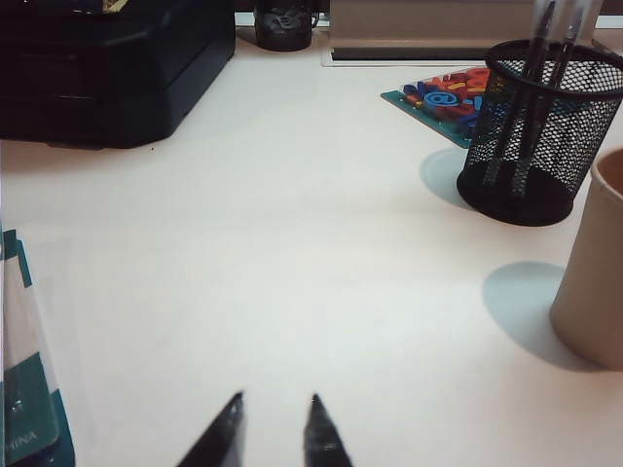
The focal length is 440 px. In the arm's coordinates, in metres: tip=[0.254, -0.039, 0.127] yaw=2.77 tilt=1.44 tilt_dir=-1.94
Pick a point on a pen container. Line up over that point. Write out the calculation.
Pen container: pixel (539, 131)
Spot straight below the gripper: below the picture
Gap right in the picture ≈ 0.138 m
Gap up in the picture ≈ 0.200 m
Picture right, in the arm's axes = (cos(yaw), sin(yaw)) = (cos(2.77), sin(2.77)) = (-0.932, 0.363)
Picture up, in the arm's axes = (-sin(yaw), cos(yaw)) = (-0.363, -0.932)
Move = gap right × picture right + gap up × picture up = 0.138 × (-0.932, 0.363) + 0.200 × (-0.363, -0.932) = (-0.201, -0.136) m
Target = tip + move = (0.254, -0.039) + (-0.201, -0.136) = (0.053, -0.175) m
Distance to move = √((-0.201)² + (-0.136)²) = 0.243 m
Lined up already (within 0.02 m)? 0.243 ≥ 0.02, so no
